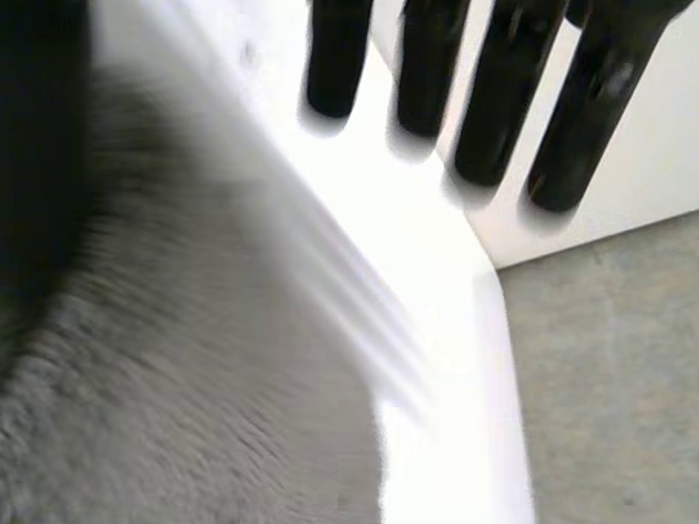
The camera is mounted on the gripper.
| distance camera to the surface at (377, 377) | 39.8cm |
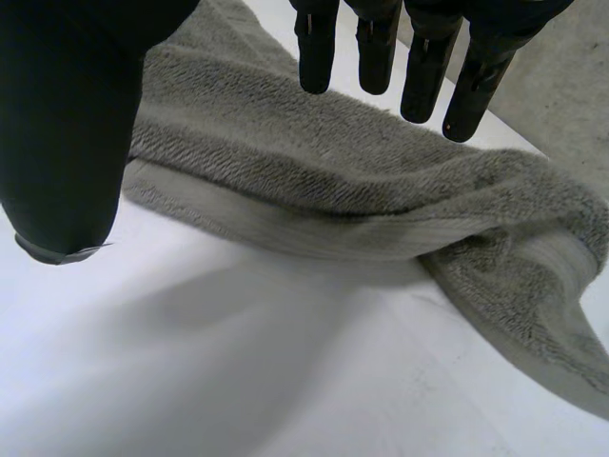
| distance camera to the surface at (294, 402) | 17.0cm |
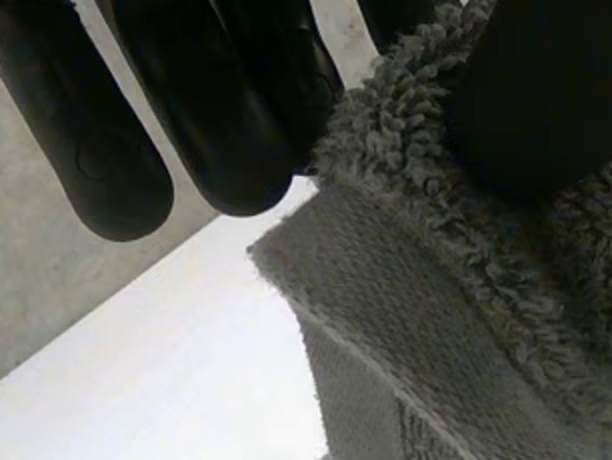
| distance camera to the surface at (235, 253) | 63.7cm |
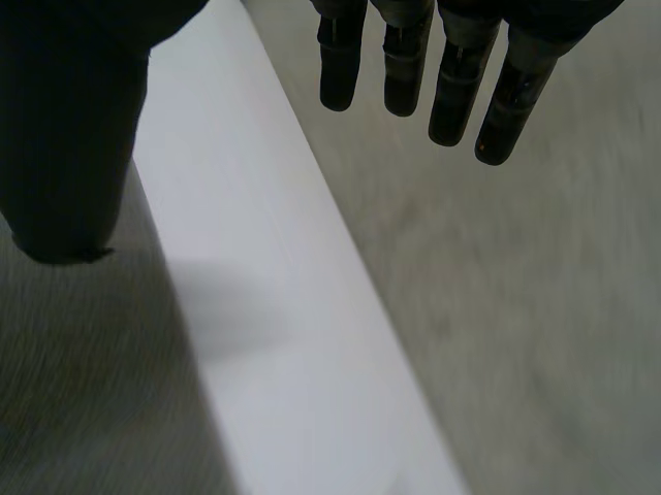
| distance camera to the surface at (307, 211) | 59.6cm |
